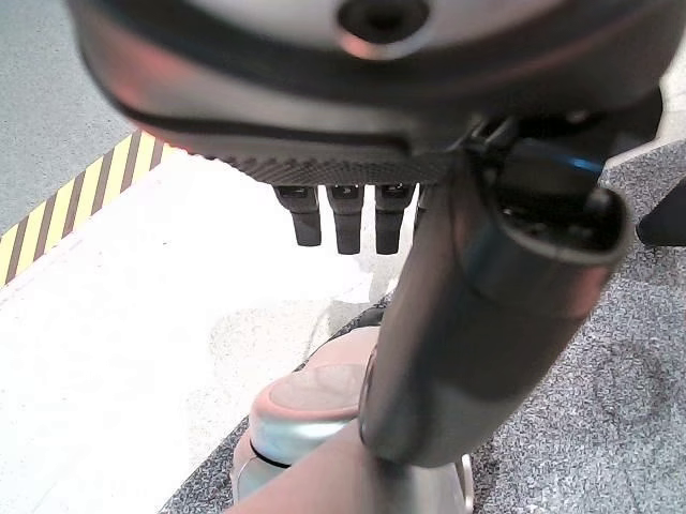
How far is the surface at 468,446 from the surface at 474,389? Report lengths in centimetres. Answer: 2.7 cm.
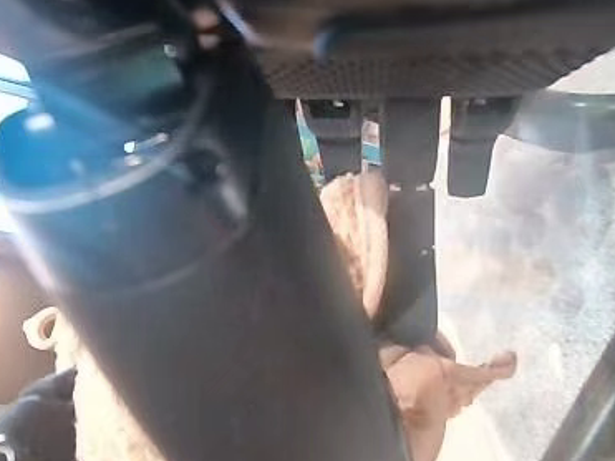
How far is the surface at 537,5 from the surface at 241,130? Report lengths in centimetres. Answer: 3.8 cm.
